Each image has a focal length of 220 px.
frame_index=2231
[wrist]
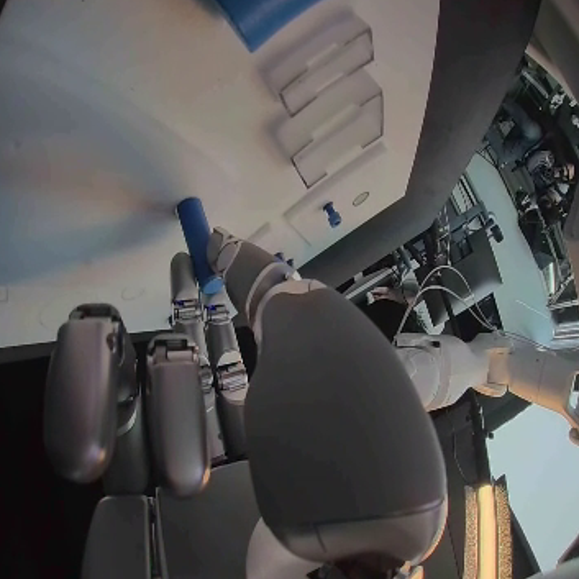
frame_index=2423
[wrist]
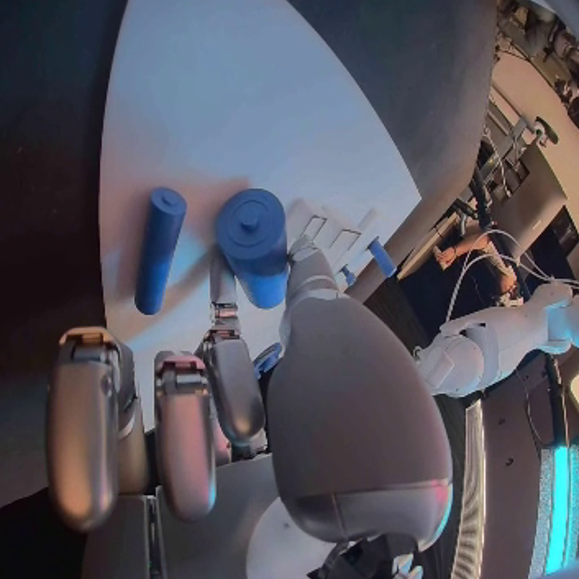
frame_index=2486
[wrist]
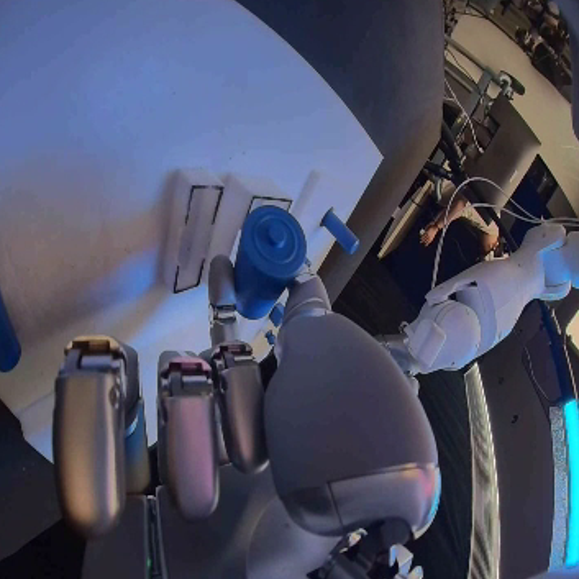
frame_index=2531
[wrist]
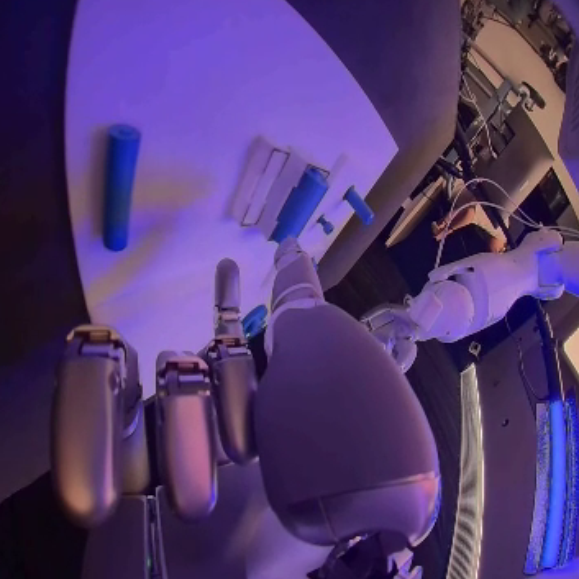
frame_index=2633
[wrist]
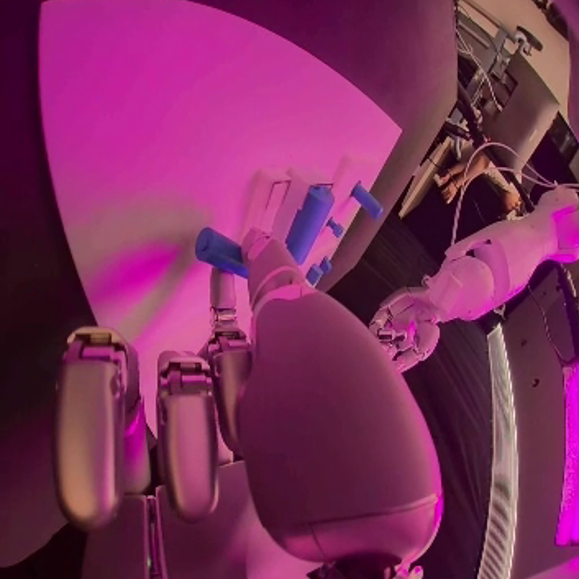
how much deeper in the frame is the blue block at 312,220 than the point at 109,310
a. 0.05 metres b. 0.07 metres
b
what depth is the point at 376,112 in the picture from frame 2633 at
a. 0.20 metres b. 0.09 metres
a
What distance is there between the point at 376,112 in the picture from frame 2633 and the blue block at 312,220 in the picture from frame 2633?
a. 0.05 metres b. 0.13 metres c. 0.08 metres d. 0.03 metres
b
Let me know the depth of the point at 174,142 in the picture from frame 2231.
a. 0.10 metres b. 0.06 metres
a
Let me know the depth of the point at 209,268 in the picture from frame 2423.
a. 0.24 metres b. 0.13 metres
b
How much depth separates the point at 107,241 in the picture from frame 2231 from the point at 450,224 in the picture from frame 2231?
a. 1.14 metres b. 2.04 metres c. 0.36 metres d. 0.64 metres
a
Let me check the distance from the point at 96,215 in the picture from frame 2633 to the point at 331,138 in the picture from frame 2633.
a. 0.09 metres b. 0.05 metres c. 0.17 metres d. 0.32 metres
c
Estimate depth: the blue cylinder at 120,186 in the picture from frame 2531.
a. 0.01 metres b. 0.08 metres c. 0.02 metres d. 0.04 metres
b
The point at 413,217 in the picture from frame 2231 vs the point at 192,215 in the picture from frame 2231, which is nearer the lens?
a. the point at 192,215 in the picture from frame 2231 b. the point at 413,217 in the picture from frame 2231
a
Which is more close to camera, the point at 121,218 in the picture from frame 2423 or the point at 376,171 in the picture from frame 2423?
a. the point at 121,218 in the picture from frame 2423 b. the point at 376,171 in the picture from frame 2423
a
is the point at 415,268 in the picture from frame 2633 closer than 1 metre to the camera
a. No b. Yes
a
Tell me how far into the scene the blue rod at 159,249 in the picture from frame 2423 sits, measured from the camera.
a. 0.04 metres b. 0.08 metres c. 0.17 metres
b
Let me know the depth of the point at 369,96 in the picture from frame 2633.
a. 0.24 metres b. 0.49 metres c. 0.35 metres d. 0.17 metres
d
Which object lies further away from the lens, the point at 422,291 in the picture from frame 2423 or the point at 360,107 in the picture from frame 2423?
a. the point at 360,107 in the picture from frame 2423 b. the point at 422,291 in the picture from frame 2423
b
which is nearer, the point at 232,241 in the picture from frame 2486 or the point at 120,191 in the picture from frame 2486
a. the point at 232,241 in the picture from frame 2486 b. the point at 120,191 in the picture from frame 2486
b
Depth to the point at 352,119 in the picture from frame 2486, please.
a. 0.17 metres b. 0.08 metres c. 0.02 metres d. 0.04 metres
a
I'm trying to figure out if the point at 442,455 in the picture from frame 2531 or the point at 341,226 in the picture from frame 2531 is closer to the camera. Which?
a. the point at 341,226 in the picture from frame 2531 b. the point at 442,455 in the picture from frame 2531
a
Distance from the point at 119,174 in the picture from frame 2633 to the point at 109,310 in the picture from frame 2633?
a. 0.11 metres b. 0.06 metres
b
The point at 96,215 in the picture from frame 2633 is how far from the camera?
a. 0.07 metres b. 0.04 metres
a
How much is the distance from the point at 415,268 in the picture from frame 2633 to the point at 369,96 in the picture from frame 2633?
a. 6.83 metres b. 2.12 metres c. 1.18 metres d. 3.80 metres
b
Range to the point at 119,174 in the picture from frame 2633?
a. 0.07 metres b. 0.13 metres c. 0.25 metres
a
